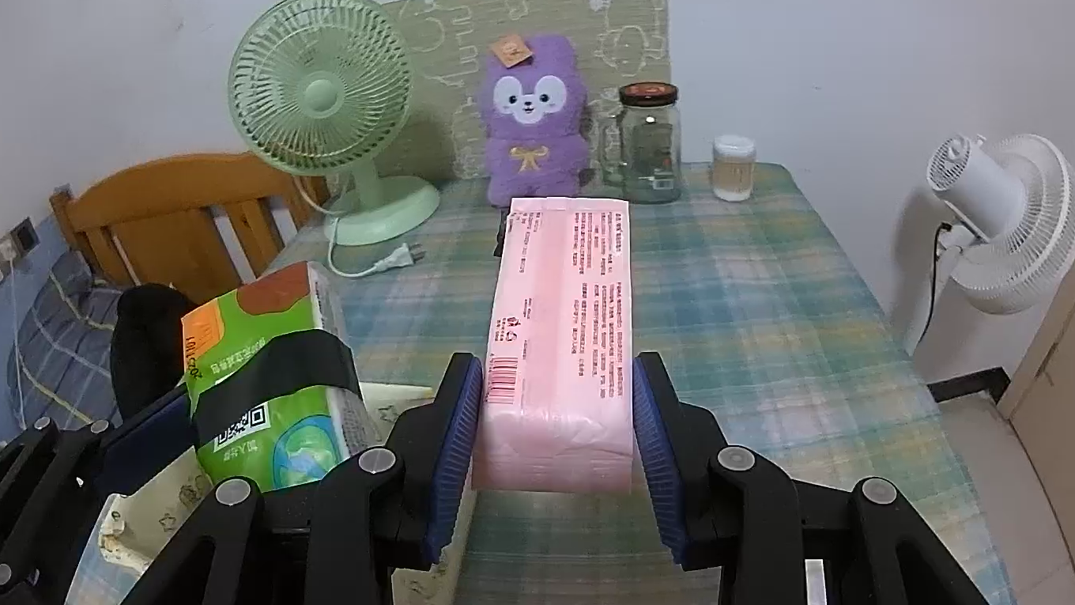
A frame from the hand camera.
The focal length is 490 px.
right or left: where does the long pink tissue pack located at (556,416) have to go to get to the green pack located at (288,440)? Left.
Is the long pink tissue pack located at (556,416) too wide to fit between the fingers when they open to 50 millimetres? No.
